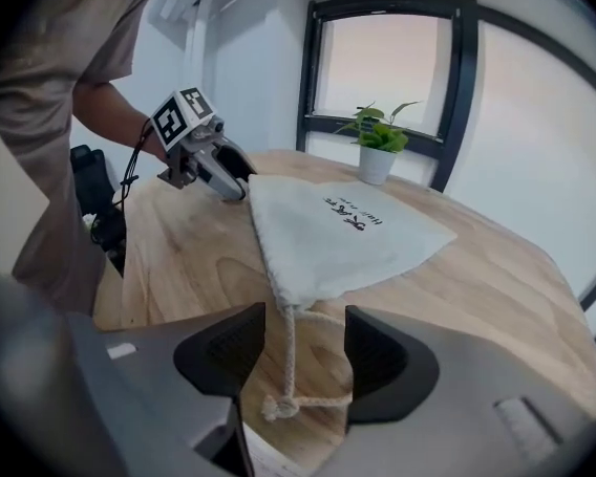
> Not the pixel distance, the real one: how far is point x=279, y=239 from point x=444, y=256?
Around 9.5 inches.
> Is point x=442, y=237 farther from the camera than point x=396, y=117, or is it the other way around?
Point x=396, y=117.
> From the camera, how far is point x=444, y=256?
Around 7.3 inches.
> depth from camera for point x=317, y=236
Around 7.8 inches.
